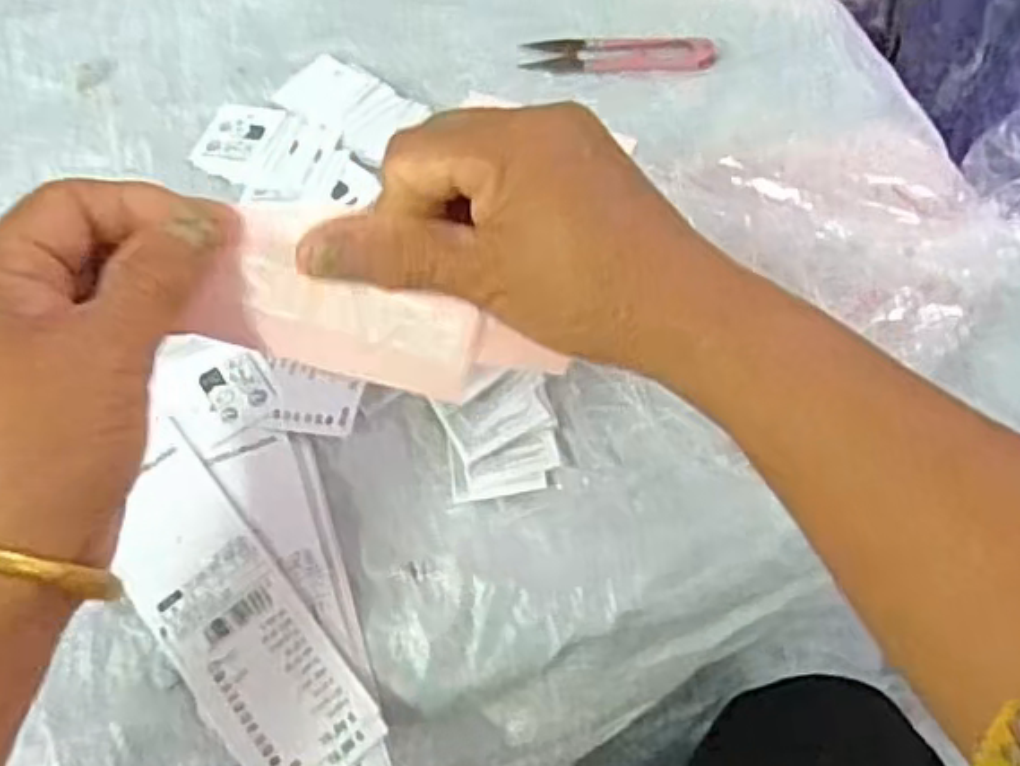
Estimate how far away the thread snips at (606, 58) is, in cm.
55.9
